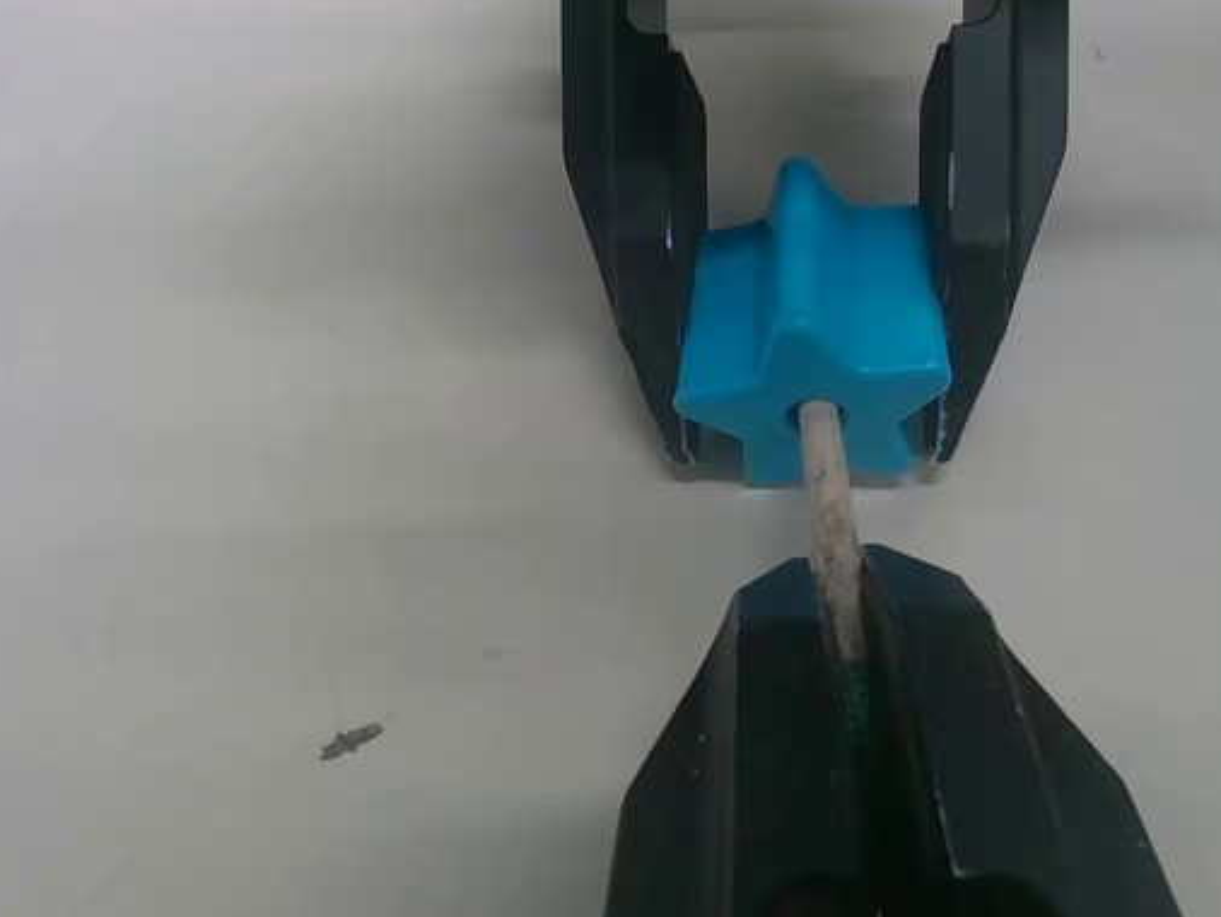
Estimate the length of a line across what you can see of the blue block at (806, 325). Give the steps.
Physical span ≈ 3.3 cm
Endpoints: (691, 306), (946, 349)
Span in the image = sqrt((946 - 691)^2 + (349 - 306)^2) = 259 px
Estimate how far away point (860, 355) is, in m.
0.112
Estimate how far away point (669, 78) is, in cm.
11.9
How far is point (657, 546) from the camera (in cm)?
13.0
